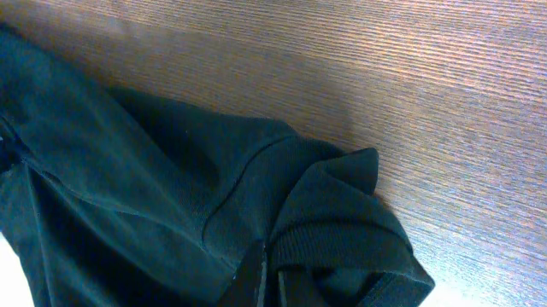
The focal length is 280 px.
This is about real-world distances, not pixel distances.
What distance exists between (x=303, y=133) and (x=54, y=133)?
230 millimetres

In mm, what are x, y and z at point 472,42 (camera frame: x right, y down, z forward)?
(129, -71, 177)

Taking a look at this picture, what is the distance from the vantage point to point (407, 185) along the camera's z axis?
0.192m

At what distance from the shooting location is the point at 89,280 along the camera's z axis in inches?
9.94

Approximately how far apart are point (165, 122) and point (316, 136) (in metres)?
0.127

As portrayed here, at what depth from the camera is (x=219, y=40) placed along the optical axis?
0.234 metres

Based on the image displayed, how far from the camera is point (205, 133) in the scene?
0.221 metres

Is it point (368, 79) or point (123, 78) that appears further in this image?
point (123, 78)

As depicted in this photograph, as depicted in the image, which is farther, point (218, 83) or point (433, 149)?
point (218, 83)

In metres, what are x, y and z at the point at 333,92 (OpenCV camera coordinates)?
(0.046, -0.045, 0.205)

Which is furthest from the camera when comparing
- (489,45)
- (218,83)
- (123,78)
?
(123,78)

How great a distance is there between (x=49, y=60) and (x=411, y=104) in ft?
1.046

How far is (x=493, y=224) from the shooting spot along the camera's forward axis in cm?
17.6

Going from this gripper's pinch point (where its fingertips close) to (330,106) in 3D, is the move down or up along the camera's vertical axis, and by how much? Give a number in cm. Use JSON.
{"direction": "up", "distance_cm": 7.0}

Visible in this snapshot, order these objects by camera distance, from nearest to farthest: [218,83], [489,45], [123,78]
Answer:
[489,45]
[218,83]
[123,78]

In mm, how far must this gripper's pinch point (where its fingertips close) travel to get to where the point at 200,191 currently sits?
124

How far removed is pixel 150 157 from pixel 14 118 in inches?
6.70

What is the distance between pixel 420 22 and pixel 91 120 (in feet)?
0.879

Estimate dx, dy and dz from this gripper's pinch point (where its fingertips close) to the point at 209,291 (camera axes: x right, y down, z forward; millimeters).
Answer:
(-51, 82, 138)

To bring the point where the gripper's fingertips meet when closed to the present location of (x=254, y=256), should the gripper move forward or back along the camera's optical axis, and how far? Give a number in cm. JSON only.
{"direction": "back", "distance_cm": 1.7}

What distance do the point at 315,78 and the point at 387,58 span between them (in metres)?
0.051

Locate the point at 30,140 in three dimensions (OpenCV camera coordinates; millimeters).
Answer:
(-233, -12, 265)

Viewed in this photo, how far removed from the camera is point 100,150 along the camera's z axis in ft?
0.777

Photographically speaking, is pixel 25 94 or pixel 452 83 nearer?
pixel 452 83

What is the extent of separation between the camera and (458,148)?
7.13 inches

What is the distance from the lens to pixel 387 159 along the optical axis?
0.640 ft

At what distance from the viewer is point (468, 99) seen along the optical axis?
17.8 centimetres
